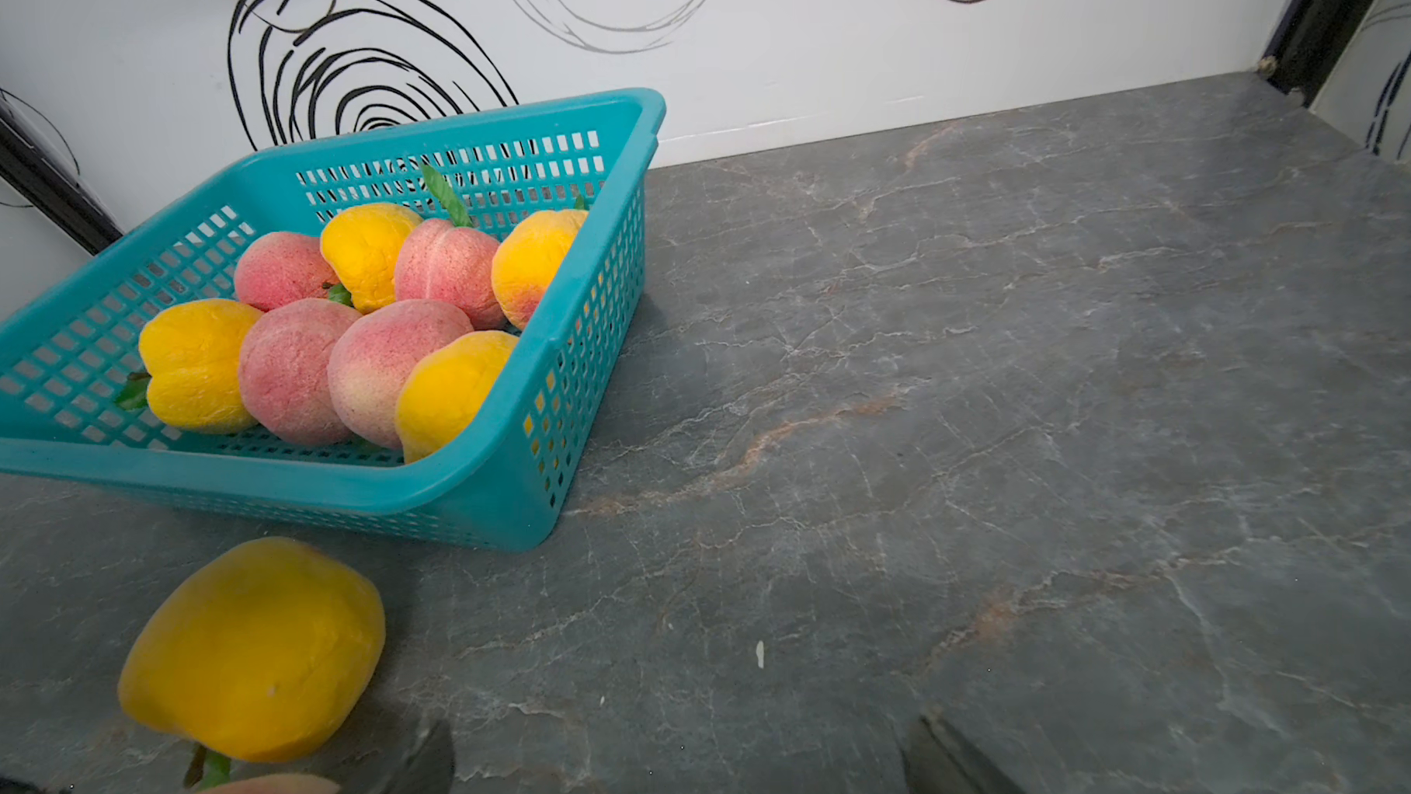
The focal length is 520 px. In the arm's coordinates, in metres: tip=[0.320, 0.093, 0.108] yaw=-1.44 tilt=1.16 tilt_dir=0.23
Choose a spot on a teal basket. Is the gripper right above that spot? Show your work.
Teal basket: pixel (382, 497)
Going straight down, the gripper lands at: (772, 763)
Gap right in the picture ≈ -0.093 m
Gap up in the picture ≈ 0.051 m
Picture right, in the arm's axes = (cos(yaw), sin(yaw)) = (cos(-1.44), sin(-1.44)) = (0.130, -0.991)
Picture up, in the arm's axes = (-sin(yaw), cos(yaw)) = (0.991, 0.130)
Move = gap right × picture right + gap up × picture up = -0.093 × (0.130, -0.991) + 0.051 × (0.991, 0.130) = (0.038, 0.099) m
Target = tip + move = (0.320, 0.093) + (0.038, 0.099) = (0.358, 0.192) m
Distance to move = √(0.038² + 0.099²) = 0.106 m
Lined up (within 0.02 m)? 0.106 ≥ 0.02, so no
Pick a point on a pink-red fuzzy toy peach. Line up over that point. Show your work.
Pink-red fuzzy toy peach: pixel (387, 342)
Going straight down, the gripper lands at: (772, 763)
Gap right in the picture ≈ -0.165 m
Gap up in the picture ≈ 0.158 m
Picture right, in the arm's axes = (cos(yaw), sin(yaw)) = (cos(-1.44), sin(-1.44)) = (0.130, -0.991)
Picture up, in the arm's axes = (-sin(yaw), cos(yaw)) = (0.991, 0.130)
Move = gap right × picture right + gap up × picture up = -0.165 × (0.130, -0.991) + 0.158 × (0.991, 0.130) = (0.135, 0.184) m
Target = tip + move = (0.320, 0.093) + (0.135, 0.184) = (0.455, 0.277) m
Distance to move = √(0.135² + 0.184²) = 0.228 m
Lined up already (within 0.02 m)? 0.228 ≥ 0.02, so no
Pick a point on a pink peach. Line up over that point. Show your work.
Pink peach: pixel (444, 264)
Going straight down, the gripper lands at: (772, 763)
Gap right in the picture ≈ -0.163 m
Gap up in the picture ≈ 0.227 m
Picture right, in the arm's axes = (cos(yaw), sin(yaw)) = (cos(-1.44), sin(-1.44)) = (0.130, -0.991)
Picture up, in the arm's axes = (-sin(yaw), cos(yaw)) = (0.991, 0.130)
Move = gap right × picture right + gap up × picture up = -0.163 × (0.130, -0.991) + 0.227 × (0.991, 0.130) = (0.204, 0.191) m
Target = tip + move = (0.320, 0.093) + (0.204, 0.191) = (0.524, 0.284) m
Distance to move = √(0.204² + 0.191²) = 0.279 m
Lined up already (within 0.02 m)? 0.279 ≥ 0.02, so no
